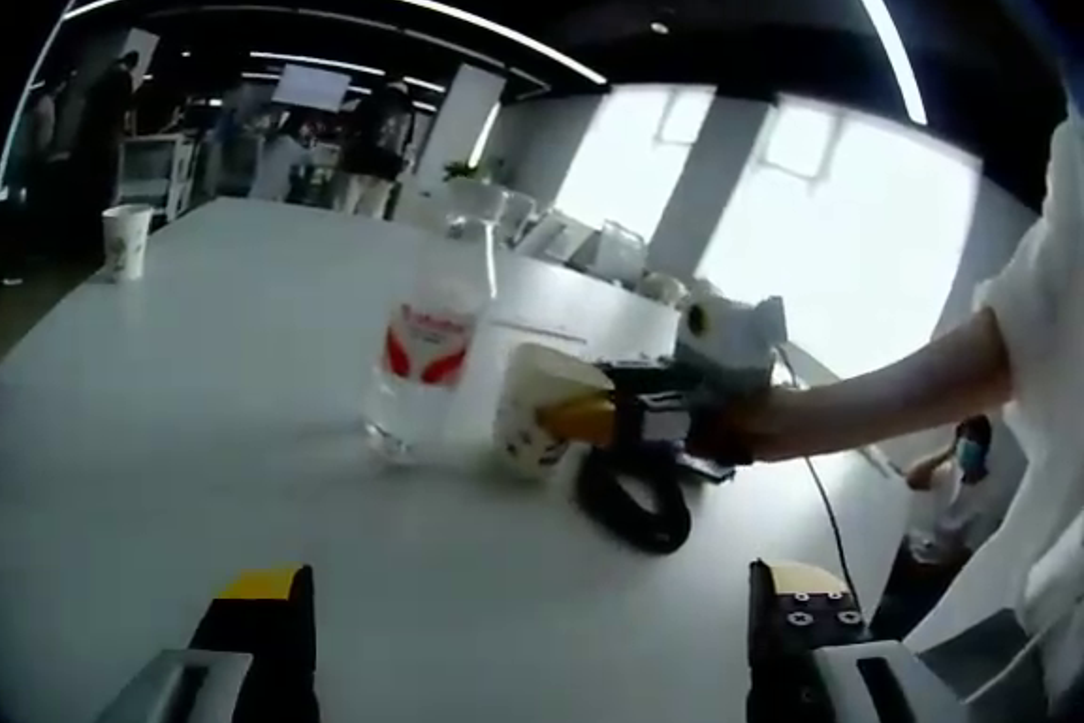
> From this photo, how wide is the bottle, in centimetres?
4.5 centimetres
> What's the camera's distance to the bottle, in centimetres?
20.2 centimetres
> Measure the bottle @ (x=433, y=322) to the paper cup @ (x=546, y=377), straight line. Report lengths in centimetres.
8.4 centimetres
